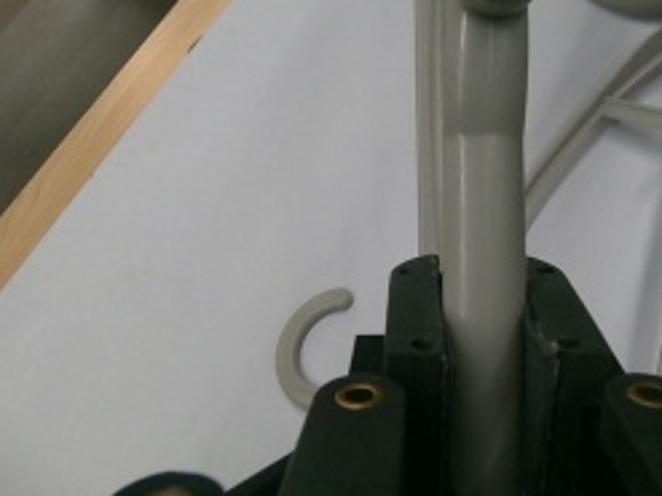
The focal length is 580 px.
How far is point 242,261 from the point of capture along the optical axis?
1.130ft

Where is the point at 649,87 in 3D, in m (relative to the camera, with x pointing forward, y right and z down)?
(0.287, 0.167, -0.085)

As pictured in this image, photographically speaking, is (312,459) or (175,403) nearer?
(312,459)

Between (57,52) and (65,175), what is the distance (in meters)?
1.52

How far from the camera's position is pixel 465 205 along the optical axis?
3.38 inches

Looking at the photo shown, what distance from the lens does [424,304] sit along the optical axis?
8.8cm

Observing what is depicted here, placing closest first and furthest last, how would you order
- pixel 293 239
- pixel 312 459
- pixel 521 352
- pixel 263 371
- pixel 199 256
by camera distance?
1. pixel 312 459
2. pixel 521 352
3. pixel 263 371
4. pixel 293 239
5. pixel 199 256

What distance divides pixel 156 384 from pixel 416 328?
27.4 centimetres

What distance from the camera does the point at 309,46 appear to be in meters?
0.42

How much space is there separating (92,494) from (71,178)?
26.3 centimetres

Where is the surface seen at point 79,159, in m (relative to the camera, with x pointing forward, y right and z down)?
(0.492, -0.196, -0.069)

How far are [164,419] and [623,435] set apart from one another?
0.29 m

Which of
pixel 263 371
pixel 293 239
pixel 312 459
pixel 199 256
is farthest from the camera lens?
pixel 199 256

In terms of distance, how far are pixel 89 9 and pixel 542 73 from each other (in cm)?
184.7

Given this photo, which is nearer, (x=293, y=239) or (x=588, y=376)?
(x=588, y=376)

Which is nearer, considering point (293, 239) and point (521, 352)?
point (521, 352)

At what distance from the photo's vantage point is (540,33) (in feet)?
1.11

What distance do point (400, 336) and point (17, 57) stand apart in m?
2.11

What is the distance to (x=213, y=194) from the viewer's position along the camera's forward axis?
1.253 ft

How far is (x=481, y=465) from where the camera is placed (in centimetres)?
8.1

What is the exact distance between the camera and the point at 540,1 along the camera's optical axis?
35.0 centimetres

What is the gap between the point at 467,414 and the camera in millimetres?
83

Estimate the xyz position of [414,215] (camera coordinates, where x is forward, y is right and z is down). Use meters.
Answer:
(0.310, 0.045, -0.017)
